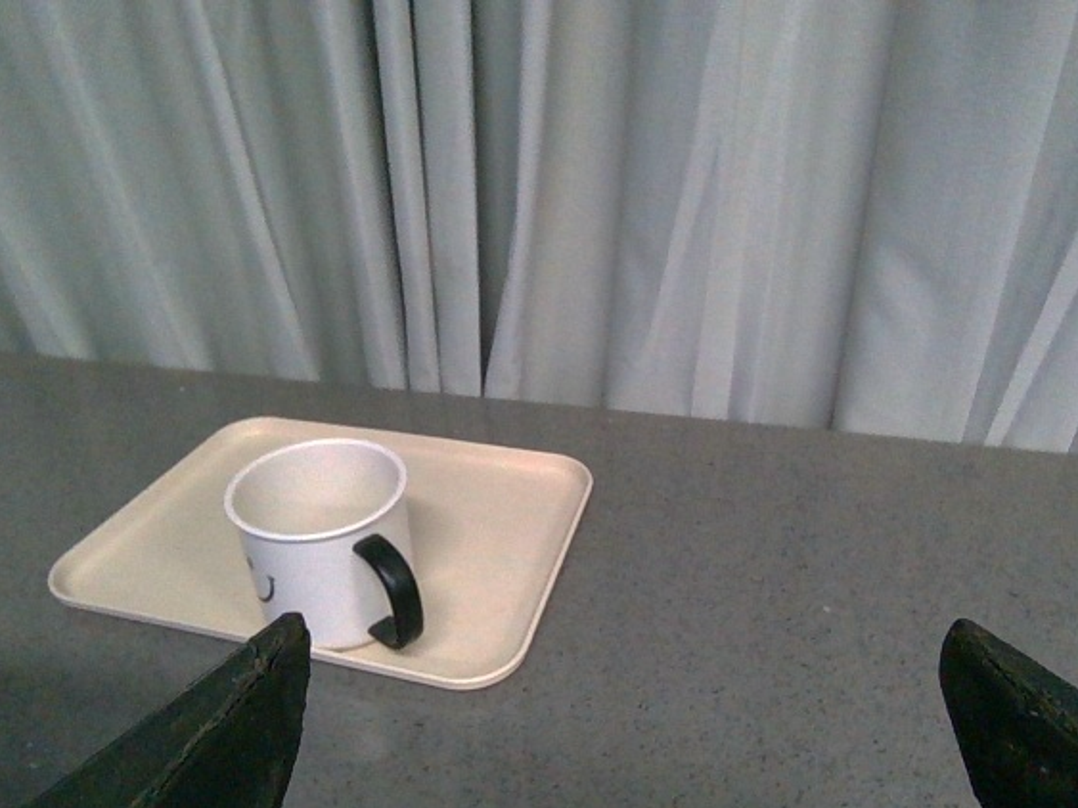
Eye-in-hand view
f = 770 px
Prompt: how long is the thing, the mug
I need it in millimeters.
Response: 119

Prompt: Would the mug make it through a 100 mm-wide passage? (yes/no)
Response: yes

Prompt: Work out how far the mug is from the camera's viewpoint. I need it in millimeters.
Response: 454

